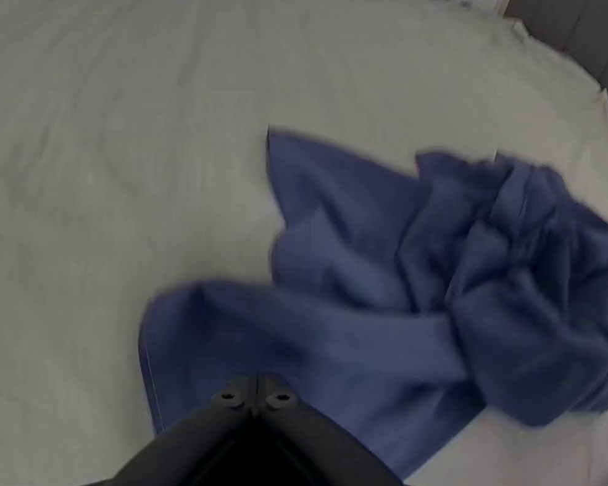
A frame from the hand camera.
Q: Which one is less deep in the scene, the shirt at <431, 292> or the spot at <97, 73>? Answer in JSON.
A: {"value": "shirt at <431, 292>"}
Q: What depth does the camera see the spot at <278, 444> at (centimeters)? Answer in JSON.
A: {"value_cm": 7.9}
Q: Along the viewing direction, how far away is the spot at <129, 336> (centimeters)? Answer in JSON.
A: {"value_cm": 17.3}
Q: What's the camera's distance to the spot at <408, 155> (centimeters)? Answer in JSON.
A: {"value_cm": 31.9}
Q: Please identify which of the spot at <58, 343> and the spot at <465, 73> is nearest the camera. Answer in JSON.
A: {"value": "spot at <58, 343>"}
